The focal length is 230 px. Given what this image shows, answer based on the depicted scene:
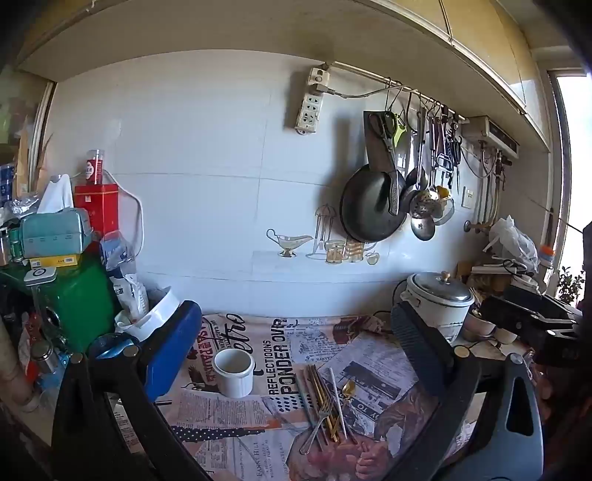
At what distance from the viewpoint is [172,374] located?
7.4 cm

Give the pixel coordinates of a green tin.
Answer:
(85, 307)

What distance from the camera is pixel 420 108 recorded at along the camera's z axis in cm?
53.6

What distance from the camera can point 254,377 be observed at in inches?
18.65

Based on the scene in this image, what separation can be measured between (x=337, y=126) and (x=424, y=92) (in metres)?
0.326

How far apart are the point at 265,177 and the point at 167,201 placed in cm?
27.9

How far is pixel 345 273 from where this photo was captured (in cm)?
69.9

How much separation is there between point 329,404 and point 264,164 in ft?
2.002

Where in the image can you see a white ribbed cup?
(234, 372)

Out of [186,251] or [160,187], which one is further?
[186,251]

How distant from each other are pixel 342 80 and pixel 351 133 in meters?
0.169

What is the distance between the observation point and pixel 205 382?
0.424m

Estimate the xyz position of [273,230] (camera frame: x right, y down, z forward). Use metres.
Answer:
(-0.063, -0.021, 0.620)

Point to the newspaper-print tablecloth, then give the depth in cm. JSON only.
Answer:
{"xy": [229, 414], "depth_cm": 35.1}

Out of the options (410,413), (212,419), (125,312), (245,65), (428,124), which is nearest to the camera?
(212,419)

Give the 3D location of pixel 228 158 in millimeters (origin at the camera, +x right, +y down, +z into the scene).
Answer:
(-176, -206, 548)

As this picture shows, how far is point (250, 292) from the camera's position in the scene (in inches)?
25.60

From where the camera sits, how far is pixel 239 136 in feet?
1.767

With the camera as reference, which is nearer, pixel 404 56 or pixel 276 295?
pixel 404 56

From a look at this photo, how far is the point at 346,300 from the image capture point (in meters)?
0.724
